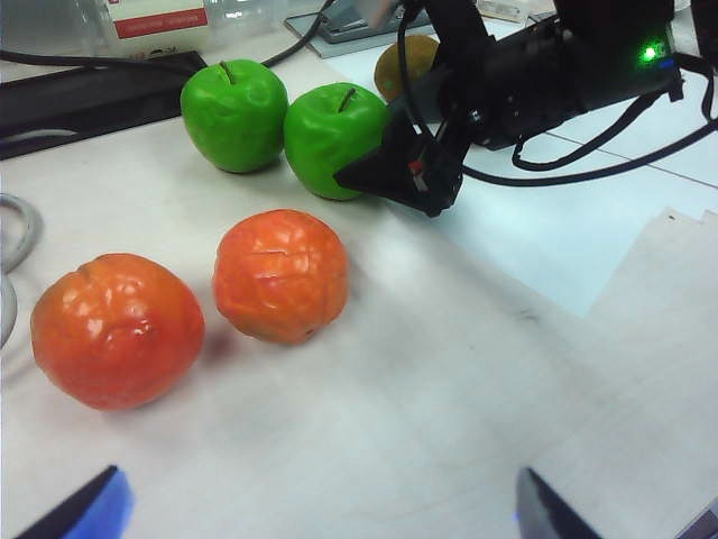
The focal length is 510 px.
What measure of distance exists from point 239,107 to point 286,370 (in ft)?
0.61

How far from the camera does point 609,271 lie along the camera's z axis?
14.44 inches

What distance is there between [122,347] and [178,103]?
294 millimetres

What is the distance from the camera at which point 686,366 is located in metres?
0.32

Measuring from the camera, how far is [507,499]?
0.26 meters

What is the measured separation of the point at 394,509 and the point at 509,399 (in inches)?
3.64

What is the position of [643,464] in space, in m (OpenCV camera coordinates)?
(0.149, 0.105, 0.277)

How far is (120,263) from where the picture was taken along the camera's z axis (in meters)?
0.24

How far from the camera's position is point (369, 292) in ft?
1.11

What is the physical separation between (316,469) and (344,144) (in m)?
0.20

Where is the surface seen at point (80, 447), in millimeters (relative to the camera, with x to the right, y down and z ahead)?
(-146, 89, 259)

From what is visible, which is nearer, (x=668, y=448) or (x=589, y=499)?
(x=589, y=499)

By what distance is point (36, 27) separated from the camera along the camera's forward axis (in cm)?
47.4

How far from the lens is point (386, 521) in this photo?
0.814ft

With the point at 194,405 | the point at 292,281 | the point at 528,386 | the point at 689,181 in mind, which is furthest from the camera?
the point at 689,181

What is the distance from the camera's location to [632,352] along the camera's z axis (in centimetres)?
32.4

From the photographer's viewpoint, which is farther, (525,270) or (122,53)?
(122,53)

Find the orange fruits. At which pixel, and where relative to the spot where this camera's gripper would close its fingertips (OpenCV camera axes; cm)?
[118, 328], offset (-10.2, -1.2, 13.2)
